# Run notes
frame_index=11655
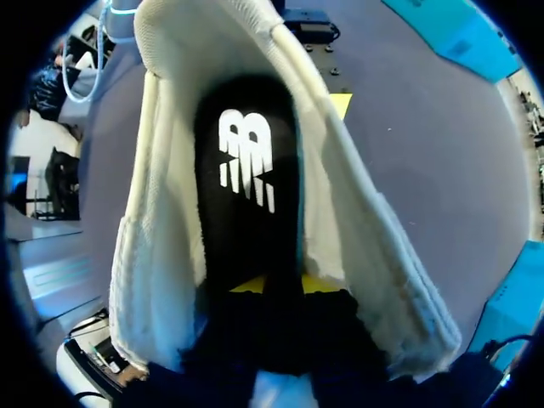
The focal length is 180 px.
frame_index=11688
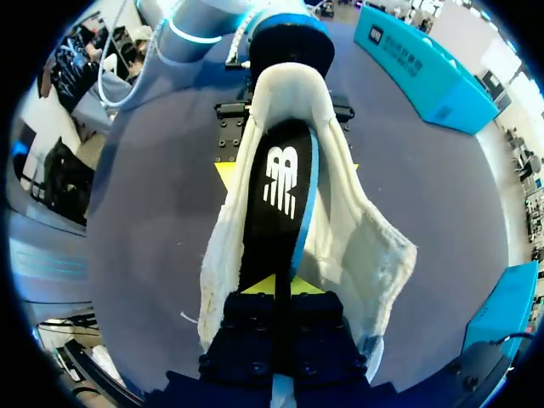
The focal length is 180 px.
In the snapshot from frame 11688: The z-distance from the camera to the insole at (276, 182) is 4.3 inches.
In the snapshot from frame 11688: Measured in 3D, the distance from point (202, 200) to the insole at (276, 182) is 4.4 inches.
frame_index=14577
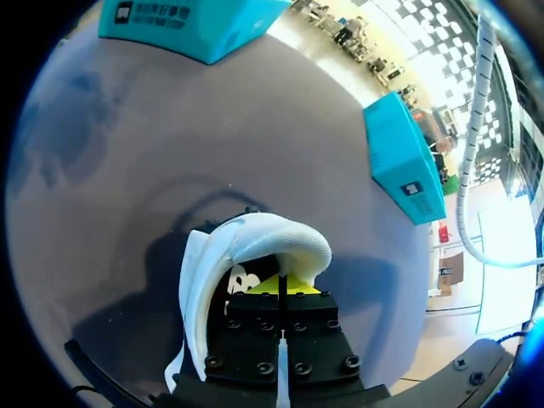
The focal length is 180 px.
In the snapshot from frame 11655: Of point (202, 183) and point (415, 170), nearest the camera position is point (202, 183).
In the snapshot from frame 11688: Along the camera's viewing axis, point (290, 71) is 2.8 inches out.
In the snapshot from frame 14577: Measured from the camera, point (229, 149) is 7.8 inches away.
